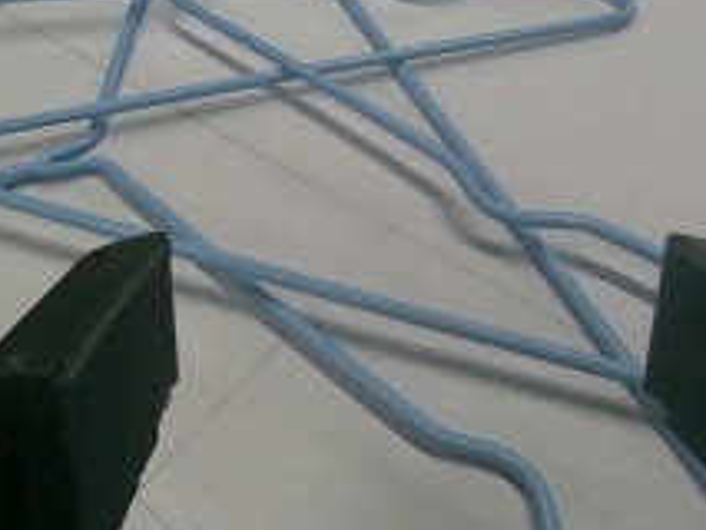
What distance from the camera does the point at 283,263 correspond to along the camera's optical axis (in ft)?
0.630

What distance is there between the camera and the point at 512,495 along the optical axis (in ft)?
0.500

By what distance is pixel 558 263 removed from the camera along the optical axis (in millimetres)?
187

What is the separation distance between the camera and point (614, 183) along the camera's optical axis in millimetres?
204

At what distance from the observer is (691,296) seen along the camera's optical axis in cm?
8.9

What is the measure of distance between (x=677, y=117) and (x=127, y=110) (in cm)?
17.2

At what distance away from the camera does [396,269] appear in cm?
18.9

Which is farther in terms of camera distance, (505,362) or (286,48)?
(286,48)

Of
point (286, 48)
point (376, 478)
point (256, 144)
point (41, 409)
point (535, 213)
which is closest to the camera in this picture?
point (41, 409)

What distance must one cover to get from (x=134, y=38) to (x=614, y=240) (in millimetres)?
176

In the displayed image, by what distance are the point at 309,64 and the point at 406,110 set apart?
0.126 feet

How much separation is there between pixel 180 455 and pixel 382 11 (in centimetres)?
17.3

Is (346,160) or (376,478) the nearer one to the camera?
(376,478)

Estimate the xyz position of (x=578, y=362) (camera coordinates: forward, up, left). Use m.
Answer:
(0.169, -0.023, -0.052)

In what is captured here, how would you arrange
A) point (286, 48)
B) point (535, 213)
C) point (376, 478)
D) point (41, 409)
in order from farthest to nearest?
point (286, 48), point (535, 213), point (376, 478), point (41, 409)

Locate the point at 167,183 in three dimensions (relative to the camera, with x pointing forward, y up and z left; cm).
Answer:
(21.0, 2.4, 5.4)

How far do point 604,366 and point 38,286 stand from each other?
0.144 metres

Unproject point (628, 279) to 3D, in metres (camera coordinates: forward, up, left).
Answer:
(0.184, -0.004, -0.070)

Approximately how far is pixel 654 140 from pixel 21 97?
0.663ft

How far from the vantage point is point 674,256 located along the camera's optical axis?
9.3 centimetres

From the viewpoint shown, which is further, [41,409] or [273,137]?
[273,137]

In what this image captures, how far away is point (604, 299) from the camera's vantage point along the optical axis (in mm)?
181

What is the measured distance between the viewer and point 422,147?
0.702 feet
